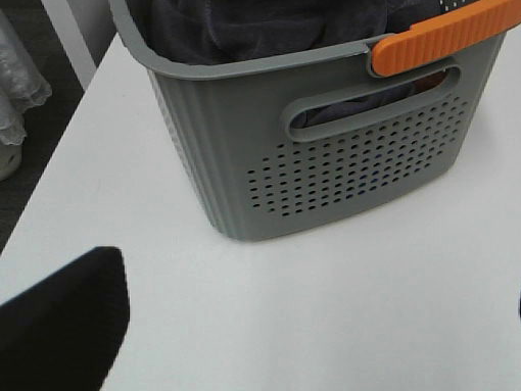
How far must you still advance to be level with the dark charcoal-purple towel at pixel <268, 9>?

35.6 cm

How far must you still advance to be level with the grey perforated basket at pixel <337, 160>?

22.2 cm

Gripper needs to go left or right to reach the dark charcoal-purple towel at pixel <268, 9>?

left

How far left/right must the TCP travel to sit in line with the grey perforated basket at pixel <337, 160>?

right by 1.2 cm

